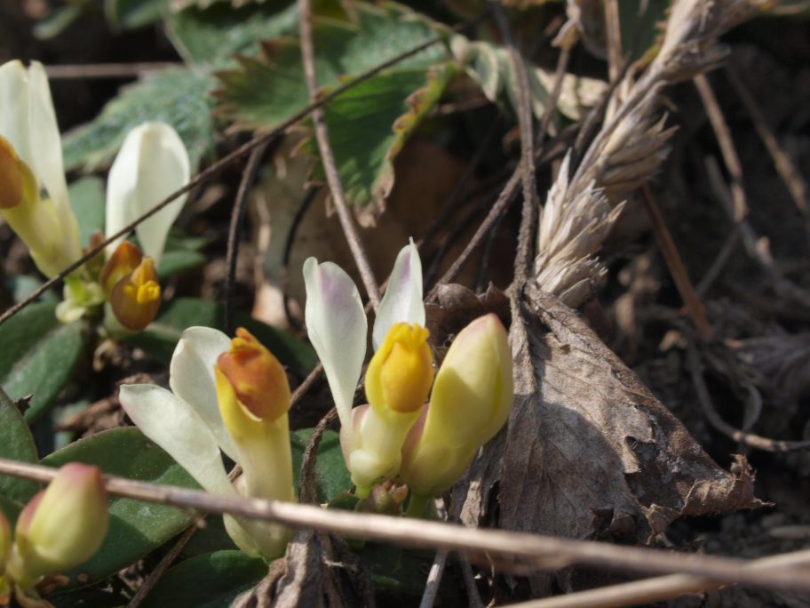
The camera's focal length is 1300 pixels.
Q1. Could you tell me the width of the white flower at pixel <350, 354>? I need it in metres.
A1. 0.007 metres

Q2. What would you say the width of the yellow flower at pixel <461, 408> is? I need it in metres.
A2. 0.005 metres

Q3. Next: overall length of the cluster of flowers at pixel <370, 432>.
A) 0.012 metres B) 0.025 metres
A3. B

Q4. Please tell me how long the yellow flower at pixel <461, 408> is. I need it in metres.
A4. 0.012 metres

Q5. Before I go further, how long is the flower bud at pixel <257, 435>? I need it in metres.
A5. 0.015 metres

